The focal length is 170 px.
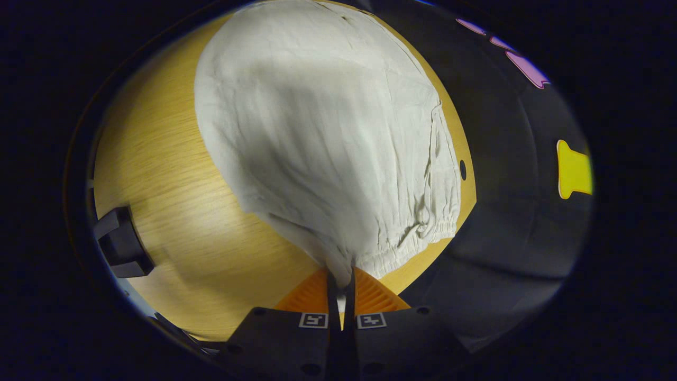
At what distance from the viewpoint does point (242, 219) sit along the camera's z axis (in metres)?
0.10

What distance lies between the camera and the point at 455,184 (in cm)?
24.8

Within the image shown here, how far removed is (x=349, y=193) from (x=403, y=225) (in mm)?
82

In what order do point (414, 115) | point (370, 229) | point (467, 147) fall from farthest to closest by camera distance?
point (467, 147) → point (414, 115) → point (370, 229)

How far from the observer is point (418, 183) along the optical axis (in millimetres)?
189

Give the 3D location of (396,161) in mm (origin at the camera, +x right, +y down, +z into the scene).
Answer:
(60, -39, 167)

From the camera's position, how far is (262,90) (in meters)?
0.10

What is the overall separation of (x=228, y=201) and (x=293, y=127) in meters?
0.07

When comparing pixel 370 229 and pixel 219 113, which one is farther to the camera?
pixel 370 229

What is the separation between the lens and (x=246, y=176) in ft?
0.32

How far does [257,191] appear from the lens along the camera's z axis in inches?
3.96

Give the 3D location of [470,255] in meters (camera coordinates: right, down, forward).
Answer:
(0.454, 0.237, 0.416)

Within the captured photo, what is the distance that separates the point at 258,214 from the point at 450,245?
64.6 centimetres

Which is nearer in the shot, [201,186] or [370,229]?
[201,186]

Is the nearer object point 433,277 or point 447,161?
point 447,161

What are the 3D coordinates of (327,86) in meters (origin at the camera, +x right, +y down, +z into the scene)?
(-0.011, -0.113, 0.126)

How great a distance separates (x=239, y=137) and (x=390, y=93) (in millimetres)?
187

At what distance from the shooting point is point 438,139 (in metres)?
0.23

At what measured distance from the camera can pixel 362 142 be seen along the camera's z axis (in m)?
0.14

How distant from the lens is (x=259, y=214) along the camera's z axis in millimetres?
104

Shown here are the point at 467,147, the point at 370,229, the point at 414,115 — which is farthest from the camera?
the point at 467,147

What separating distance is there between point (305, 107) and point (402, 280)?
0.26 metres

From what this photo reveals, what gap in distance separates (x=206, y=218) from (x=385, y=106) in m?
0.21
